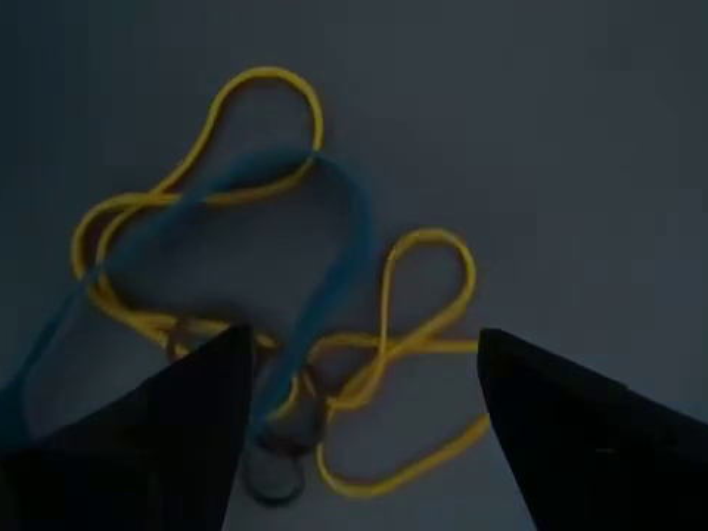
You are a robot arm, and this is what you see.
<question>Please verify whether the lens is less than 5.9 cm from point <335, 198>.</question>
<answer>No.</answer>
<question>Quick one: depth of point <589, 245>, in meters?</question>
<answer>Estimated at 0.150 m.</answer>
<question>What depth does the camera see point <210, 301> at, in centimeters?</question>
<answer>Point <210, 301> sits about 13.6 cm away.</answer>
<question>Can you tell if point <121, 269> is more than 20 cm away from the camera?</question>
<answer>No.</answer>
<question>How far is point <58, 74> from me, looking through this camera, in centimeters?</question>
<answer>Estimated at 11.4 cm.</answer>
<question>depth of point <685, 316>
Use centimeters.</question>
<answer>The depth is 16.3 cm.</answer>
